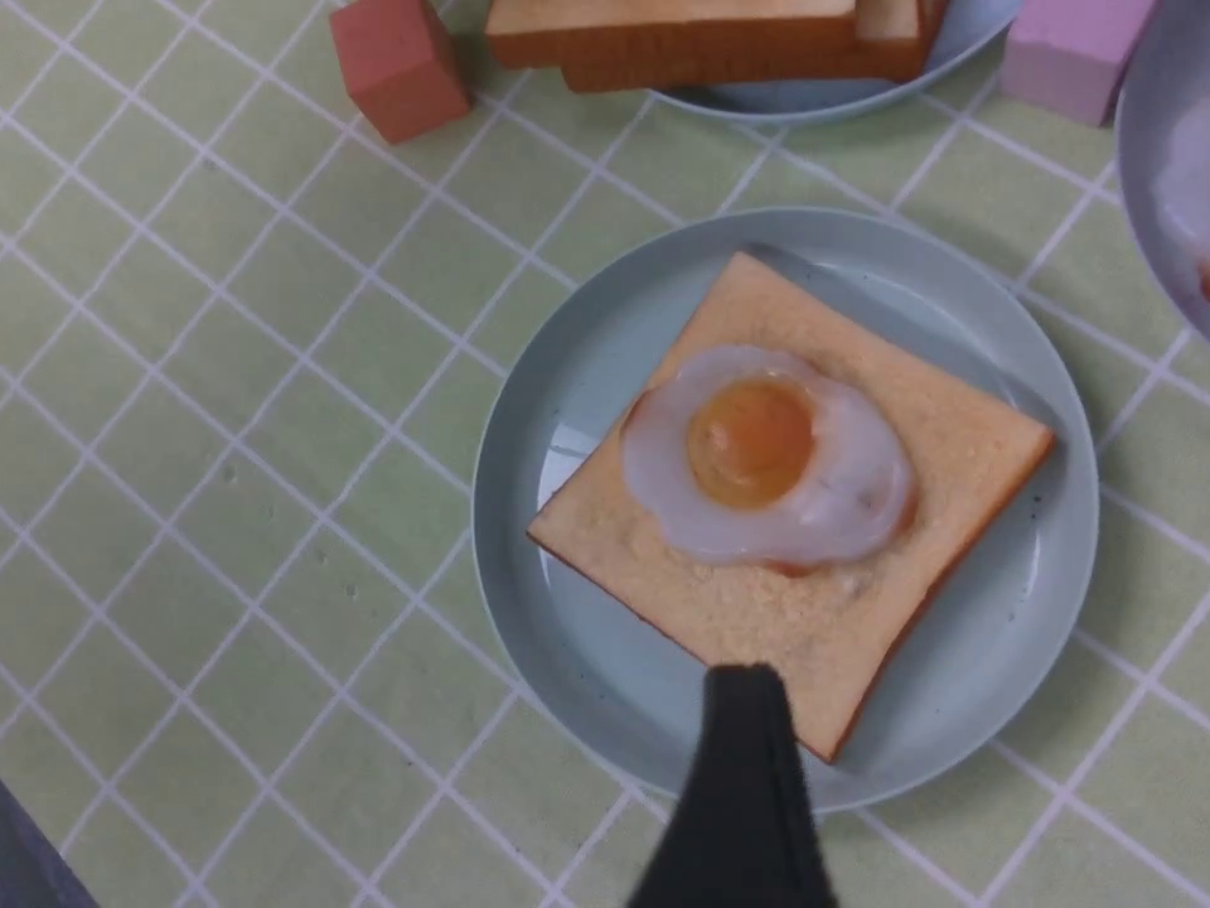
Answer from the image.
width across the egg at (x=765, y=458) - 9 cm
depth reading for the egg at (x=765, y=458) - 34 cm
